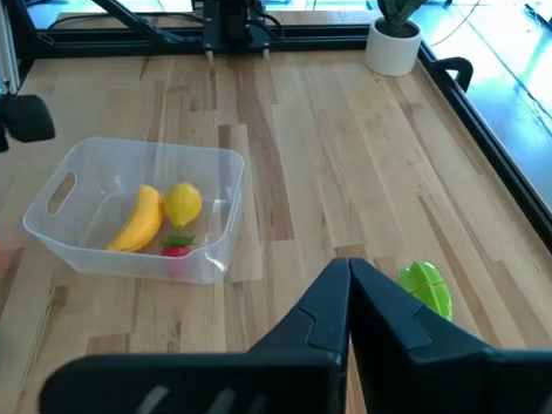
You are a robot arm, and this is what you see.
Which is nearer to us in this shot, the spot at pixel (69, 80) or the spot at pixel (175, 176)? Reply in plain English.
Pretty sure it's the spot at pixel (175, 176).
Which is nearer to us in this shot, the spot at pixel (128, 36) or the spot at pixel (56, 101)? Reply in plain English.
Pretty sure it's the spot at pixel (56, 101).
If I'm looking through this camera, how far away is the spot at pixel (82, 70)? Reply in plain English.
Maybe 68.6 centimetres.
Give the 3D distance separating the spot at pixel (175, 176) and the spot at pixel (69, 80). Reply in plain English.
My estimate is 32.5 centimetres.
